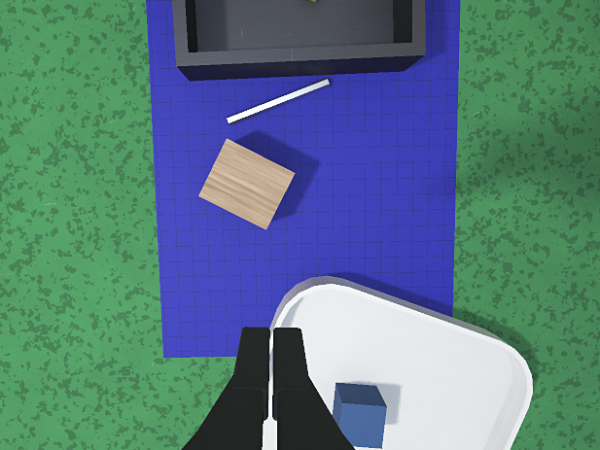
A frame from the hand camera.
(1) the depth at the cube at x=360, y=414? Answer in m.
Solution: 0.323
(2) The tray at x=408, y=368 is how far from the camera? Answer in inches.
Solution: 14.0
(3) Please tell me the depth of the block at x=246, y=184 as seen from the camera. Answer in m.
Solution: 0.295
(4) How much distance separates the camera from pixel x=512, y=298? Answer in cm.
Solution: 35.7
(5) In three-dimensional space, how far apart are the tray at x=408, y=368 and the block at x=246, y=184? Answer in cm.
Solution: 18.8
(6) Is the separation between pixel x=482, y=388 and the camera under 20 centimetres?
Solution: no
